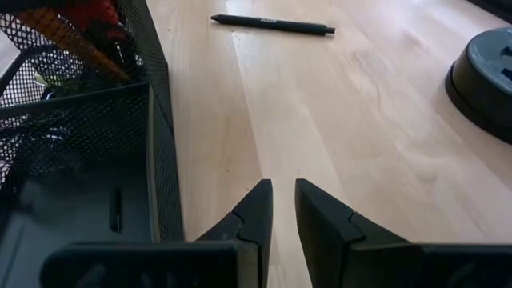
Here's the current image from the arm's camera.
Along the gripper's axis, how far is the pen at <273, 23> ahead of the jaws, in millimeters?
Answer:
226 millimeters
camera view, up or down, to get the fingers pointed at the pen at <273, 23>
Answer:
up
